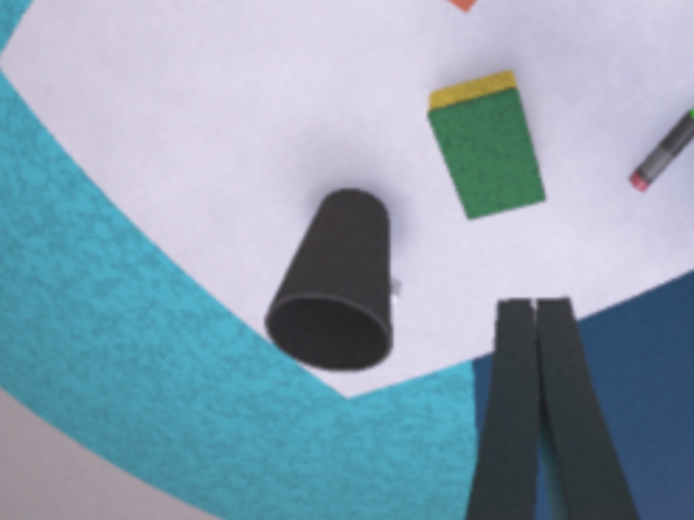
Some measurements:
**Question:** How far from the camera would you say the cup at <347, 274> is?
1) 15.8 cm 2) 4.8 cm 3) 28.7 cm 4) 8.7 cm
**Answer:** 3

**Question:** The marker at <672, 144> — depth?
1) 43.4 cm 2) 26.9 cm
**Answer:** 2

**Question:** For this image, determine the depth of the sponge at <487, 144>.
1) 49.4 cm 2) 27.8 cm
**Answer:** 2

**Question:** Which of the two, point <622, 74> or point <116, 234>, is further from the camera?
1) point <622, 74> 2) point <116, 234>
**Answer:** 2

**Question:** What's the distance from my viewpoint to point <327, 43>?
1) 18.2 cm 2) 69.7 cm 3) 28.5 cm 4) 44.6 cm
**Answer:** 3

